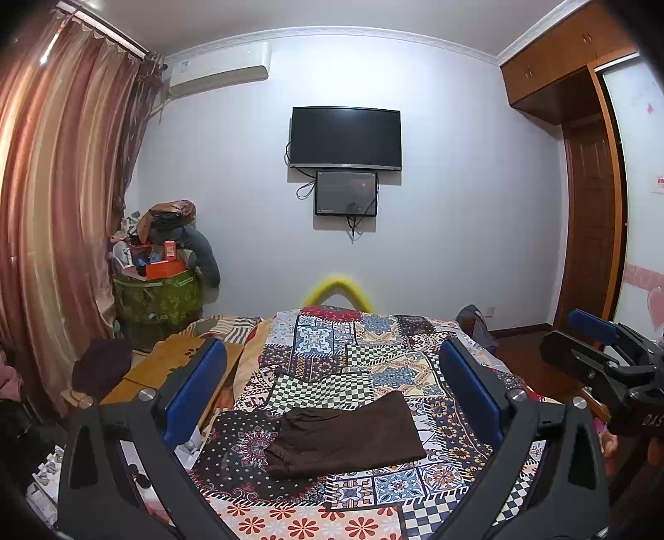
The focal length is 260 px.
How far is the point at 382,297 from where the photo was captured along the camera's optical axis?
177.7cm

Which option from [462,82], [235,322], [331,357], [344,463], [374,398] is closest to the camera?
[344,463]

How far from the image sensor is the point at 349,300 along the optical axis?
176.5cm

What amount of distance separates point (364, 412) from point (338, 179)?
1.398 metres

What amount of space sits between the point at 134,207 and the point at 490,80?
319.2 centimetres

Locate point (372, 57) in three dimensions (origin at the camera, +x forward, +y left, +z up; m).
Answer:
(1.428, -0.303, 1.596)

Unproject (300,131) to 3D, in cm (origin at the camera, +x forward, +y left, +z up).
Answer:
(149.3, 21.0, 88.8)

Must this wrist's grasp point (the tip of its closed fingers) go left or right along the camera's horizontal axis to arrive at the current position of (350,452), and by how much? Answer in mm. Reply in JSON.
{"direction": "right", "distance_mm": 30}

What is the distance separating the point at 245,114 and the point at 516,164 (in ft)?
7.118

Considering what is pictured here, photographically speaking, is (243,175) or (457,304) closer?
(243,175)

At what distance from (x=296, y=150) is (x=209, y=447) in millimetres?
1600

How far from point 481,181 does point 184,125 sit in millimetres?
2336

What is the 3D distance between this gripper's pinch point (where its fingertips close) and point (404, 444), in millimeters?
350

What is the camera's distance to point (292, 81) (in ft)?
4.836

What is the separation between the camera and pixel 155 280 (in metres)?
1.269

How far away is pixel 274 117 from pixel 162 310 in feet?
4.833

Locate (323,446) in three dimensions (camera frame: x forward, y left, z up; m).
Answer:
(0.357, 0.016, -0.303)

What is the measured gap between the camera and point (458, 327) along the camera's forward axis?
962 mm

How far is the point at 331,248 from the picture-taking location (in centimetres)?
170.8

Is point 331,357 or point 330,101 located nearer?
point 331,357

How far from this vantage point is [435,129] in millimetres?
1545

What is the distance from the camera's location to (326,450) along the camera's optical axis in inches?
13.67

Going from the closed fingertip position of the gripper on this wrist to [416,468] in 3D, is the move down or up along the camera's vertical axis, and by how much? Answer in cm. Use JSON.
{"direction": "down", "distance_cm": 27.2}

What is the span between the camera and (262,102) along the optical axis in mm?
1506

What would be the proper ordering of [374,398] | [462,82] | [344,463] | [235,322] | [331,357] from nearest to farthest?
1. [344,463]
2. [374,398]
3. [331,357]
4. [235,322]
5. [462,82]

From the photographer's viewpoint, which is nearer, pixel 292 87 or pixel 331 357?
pixel 331 357

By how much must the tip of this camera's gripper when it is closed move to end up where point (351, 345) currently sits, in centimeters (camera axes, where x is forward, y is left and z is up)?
(69.1, -6.4, -22.3)
